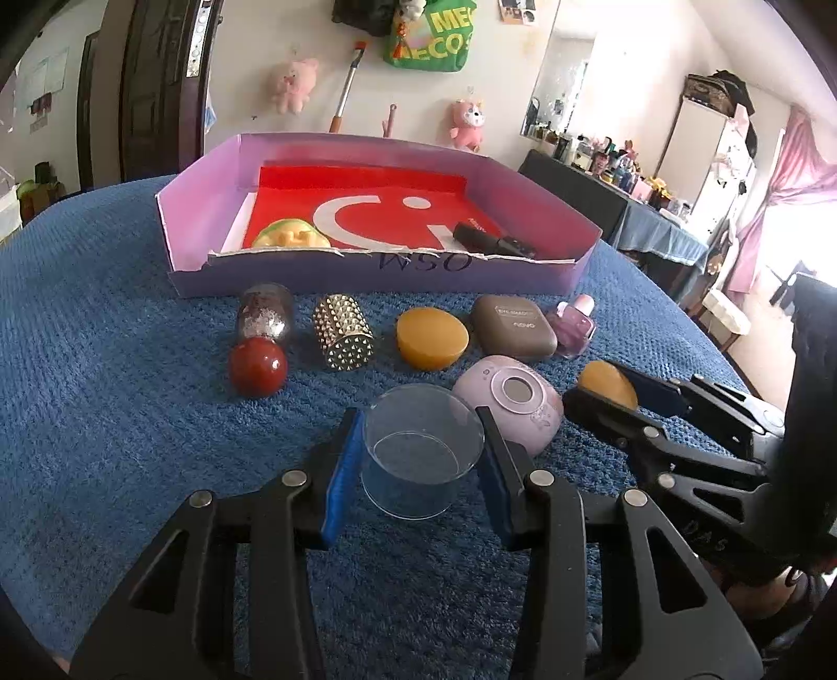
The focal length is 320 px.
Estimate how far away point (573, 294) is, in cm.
27.1
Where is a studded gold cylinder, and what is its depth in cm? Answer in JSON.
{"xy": [344, 336], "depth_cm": 14.2}
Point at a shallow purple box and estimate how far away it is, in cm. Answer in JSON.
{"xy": [207, 204], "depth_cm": 20.6}
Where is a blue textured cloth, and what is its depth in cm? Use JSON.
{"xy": [146, 397], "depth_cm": 11.0}
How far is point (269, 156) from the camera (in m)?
0.29
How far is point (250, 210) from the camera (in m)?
0.27
